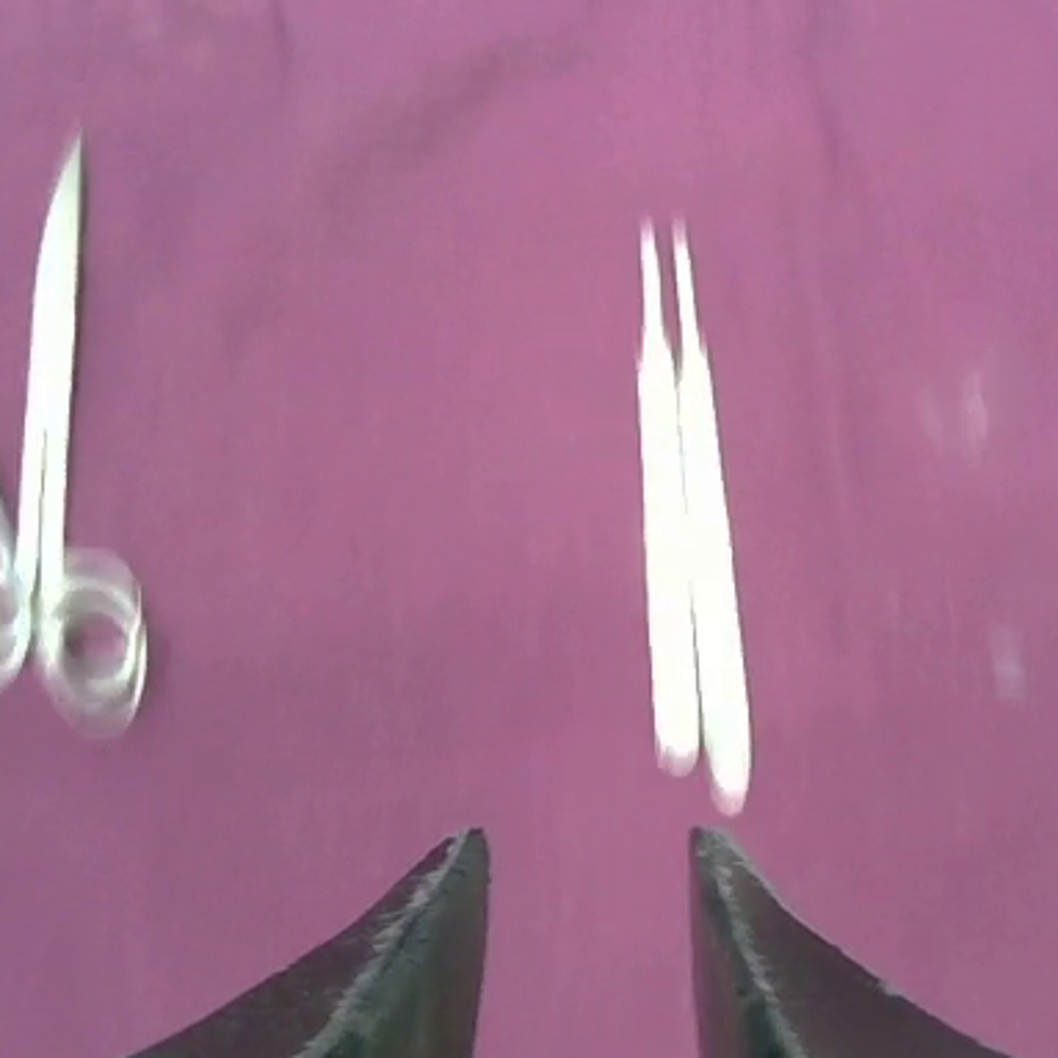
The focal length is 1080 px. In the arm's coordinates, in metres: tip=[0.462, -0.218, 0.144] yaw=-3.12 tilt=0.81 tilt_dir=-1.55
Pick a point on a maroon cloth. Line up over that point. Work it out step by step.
Maroon cloth: at (360, 443)
Going straight down, the gripper lands at: (612, 745)
Gap right in the picture ≈ -0.062 m
Gap up in the picture ≈ 0.075 m
Picture right, in the arm's axes = (cos(yaw), sin(yaw)) = (cos(-3.12), sin(-3.12)) = (-1.000, -0.022)
Picture up, in the arm's axes = (-sin(yaw), cos(yaw)) = (0.022, -1.000)
Move = gap right × picture right + gap up × picture up = -0.062 × (-1.000, -0.022) + 0.075 × (0.022, -1.000) = (0.064, -0.074) m
New position = tip + move = (0.462, -0.218) + (0.064, -0.074) = (0.526, -0.292) m
Distance to move = √(0.064² + (-0.074)²) = 0.098 m
Already lined up (within 0.02 m)? 0.098 ≥ 0.02, so no
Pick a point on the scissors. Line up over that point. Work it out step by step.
Scissors: at (20, 595)
Going straight down, the gripper lands at: (612, 745)
Gap right in the picture ≈ -0.147 m
Gap up in the picture ≈ 0.038 m
Picture right, in the arm's axes = (cos(yaw), sin(yaw)) = (cos(-3.12), sin(-3.12)) = (-1.000, -0.022)
Picture up, in the arm's axes = (-sin(yaw), cos(yaw)) = (0.022, -1.000)
Move = gap right × picture right + gap up × picture up = -0.147 × (-1.000, -0.022) + 0.038 × (0.022, -1.000) = (0.148, -0.035) m
New position = tip + move = (0.462, -0.218) + (0.148, -0.035) = (0.610, -0.253) m
Distance to move = √(0.148² + (-0.035)²) = 0.152 m
Already lined up (within 0.02 m)? 0.152 ≥ 0.02, so no
